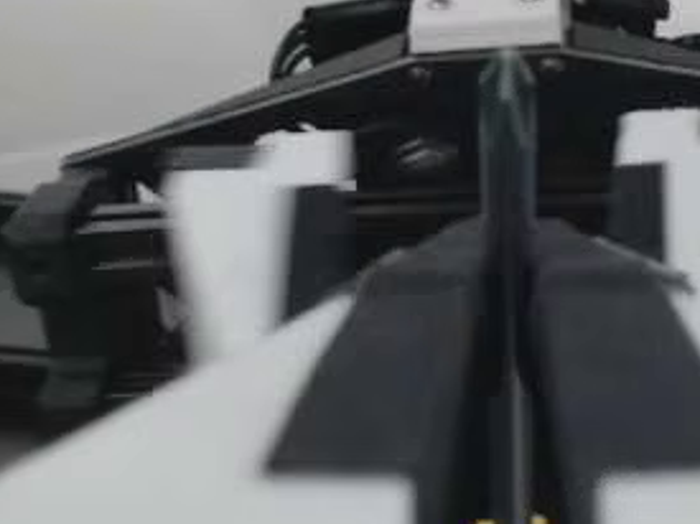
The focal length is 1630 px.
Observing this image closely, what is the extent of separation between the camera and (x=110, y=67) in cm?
89.4

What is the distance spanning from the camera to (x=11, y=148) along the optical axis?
0.908 meters

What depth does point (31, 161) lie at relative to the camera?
91.1 centimetres

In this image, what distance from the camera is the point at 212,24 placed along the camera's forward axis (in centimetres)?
88.9

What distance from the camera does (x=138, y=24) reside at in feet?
2.907

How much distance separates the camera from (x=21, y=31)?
88.2cm
